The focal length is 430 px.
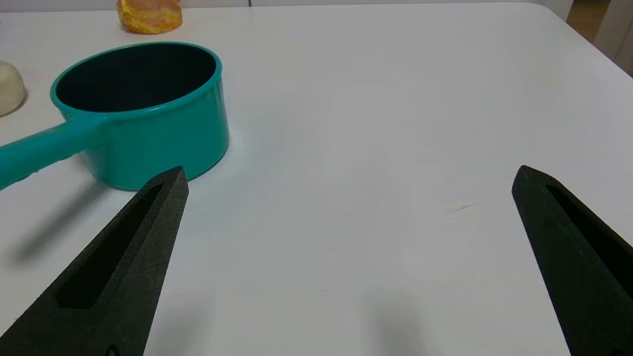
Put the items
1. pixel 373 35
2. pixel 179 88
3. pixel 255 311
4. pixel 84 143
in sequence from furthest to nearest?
pixel 373 35 → pixel 179 88 → pixel 84 143 → pixel 255 311

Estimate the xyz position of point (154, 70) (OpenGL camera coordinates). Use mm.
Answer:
(-128, 85, -338)

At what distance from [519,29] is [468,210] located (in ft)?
1.099

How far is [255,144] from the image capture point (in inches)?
13.28

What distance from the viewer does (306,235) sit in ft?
0.852

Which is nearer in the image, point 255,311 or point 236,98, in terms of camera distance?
point 255,311

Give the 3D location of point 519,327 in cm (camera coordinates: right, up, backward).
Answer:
(10.1, -7.4, -20.8)

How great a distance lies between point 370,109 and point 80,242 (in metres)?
0.246

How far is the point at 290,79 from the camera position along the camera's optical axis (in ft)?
1.390

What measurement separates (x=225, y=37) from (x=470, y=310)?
0.425 meters

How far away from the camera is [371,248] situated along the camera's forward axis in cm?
25.1

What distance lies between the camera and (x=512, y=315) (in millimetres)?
213

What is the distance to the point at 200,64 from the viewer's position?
320mm

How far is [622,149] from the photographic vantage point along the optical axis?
0.321m

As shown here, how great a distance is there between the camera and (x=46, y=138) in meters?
0.223

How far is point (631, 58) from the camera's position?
36.12 inches

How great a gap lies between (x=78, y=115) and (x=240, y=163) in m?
0.112

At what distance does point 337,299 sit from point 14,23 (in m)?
0.613

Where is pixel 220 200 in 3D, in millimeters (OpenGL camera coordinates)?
(-65, -16, -287)

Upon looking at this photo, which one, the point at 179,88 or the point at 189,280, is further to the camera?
the point at 179,88

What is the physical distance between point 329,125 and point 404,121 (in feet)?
0.207

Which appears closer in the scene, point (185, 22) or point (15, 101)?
point (15, 101)

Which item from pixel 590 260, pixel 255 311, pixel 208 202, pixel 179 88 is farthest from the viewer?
pixel 179 88
